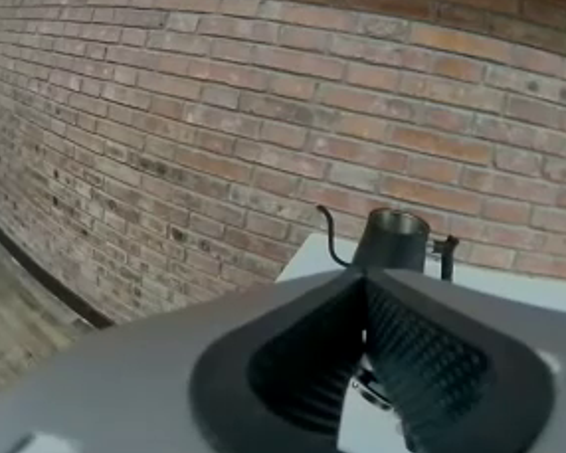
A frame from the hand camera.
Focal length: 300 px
1. the depth at point 458,165? Measure in centimetres.
56.0 centimetres
2. Report the depth value at point 109,186. Measure in centimetres.
96.8 centimetres
3. Under 200 centimetres from the camera, point 218,250? Reply YES or NO.
YES
4. Which one is deeper in the image, point 559,305 or point 157,190?
point 157,190
5. Could you estimate how far point 258,82 is from the camera? Measure in centimetres.
66.2 centimetres
6. Along the viewing direction, how far away is point 234,218? Measure in centimetres.
81.2 centimetres
